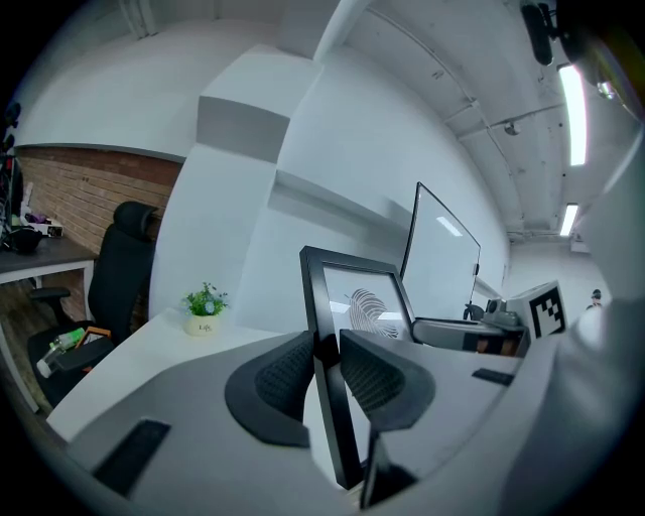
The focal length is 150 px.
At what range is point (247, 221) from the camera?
572mm

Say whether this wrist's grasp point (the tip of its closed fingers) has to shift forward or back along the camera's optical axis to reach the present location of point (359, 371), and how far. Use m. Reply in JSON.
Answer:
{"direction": "back", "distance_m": 0.028}

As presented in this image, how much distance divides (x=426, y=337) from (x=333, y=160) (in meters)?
0.827

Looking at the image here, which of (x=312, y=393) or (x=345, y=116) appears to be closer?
(x=312, y=393)

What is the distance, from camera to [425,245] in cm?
78.1

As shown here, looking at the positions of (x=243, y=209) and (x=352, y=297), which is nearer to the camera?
(x=352, y=297)

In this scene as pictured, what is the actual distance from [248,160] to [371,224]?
2.632 ft

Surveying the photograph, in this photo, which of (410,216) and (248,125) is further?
(410,216)

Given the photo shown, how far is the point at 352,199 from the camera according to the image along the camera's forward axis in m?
0.760

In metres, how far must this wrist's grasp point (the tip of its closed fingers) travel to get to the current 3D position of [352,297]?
0.037

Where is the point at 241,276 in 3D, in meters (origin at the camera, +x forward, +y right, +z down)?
(0.574, -0.339, 0.081)

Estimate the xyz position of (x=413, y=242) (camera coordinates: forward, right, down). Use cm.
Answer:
(74.2, 47.7, -7.8)

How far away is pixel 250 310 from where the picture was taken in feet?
2.482

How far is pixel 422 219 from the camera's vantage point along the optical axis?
76.2 cm

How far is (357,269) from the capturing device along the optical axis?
15.5 cm

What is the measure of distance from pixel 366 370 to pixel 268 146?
742 millimetres

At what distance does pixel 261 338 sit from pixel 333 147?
97.9 centimetres

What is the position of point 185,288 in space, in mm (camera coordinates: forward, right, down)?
(492, -569, 131)

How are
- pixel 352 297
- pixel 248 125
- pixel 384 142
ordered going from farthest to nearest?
pixel 384 142 → pixel 248 125 → pixel 352 297

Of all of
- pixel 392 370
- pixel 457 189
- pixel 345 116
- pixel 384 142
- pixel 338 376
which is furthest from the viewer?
pixel 457 189

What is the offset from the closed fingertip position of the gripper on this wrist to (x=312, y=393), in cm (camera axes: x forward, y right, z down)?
(24.0, -4.1, 34.1)

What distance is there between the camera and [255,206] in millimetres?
578

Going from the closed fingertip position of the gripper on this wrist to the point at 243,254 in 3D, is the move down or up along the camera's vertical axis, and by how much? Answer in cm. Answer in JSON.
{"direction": "up", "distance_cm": 6.3}

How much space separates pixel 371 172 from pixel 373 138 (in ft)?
0.885

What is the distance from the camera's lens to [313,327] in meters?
0.114

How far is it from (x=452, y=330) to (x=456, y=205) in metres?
1.677

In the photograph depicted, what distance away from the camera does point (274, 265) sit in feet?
2.600
